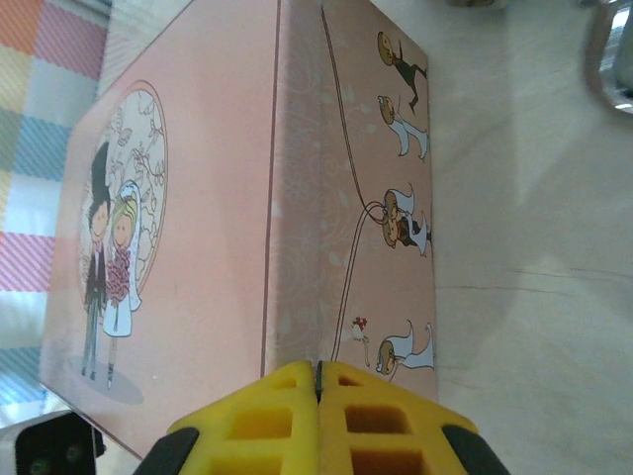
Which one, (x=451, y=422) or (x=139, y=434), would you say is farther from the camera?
(x=139, y=434)

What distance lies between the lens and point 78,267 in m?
0.21

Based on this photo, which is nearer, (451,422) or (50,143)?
(451,422)

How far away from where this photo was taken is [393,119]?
142mm

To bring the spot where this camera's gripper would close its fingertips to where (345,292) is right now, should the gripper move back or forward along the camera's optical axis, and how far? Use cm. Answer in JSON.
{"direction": "forward", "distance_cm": 1.9}

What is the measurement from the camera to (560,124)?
132mm

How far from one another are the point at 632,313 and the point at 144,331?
0.16 m

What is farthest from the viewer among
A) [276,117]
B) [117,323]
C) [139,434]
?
[117,323]

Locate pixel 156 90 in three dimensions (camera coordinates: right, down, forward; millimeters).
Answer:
(-64, -61, 159)

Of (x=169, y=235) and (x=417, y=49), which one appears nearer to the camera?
(x=169, y=235)

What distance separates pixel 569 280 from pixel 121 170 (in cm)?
18.5

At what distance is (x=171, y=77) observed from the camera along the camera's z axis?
0.15 meters

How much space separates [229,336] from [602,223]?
0.386 ft

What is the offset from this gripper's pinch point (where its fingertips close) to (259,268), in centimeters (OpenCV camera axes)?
(-1.4, -2.8, 0.3)

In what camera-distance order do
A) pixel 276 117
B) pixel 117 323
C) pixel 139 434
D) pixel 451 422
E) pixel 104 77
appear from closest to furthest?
pixel 451 422 → pixel 276 117 → pixel 139 434 → pixel 117 323 → pixel 104 77

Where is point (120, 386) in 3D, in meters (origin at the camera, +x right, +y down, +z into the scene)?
(-0.074, 0.057, 0.149)

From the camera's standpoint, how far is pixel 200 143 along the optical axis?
0.13 metres

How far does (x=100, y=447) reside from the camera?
21.9 centimetres

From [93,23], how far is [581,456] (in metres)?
0.78

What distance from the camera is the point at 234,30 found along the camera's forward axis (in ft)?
0.40

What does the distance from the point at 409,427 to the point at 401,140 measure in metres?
0.11

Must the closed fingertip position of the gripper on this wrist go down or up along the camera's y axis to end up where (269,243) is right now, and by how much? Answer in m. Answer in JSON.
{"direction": "up", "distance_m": 0.034}

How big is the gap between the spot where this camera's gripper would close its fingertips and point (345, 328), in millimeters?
21

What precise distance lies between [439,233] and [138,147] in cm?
13.2

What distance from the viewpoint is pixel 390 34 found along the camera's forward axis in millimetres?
147

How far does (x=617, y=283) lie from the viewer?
116 mm

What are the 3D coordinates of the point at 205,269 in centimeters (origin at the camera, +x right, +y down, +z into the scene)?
(-3.1, 0.9, 11.4)
